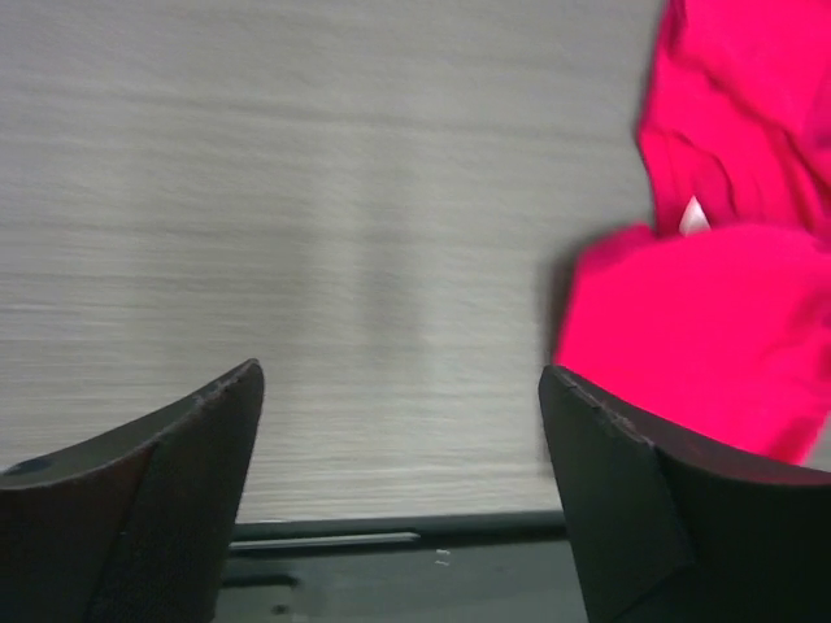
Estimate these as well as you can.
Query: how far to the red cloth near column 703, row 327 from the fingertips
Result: approx. 26.1 centimeters
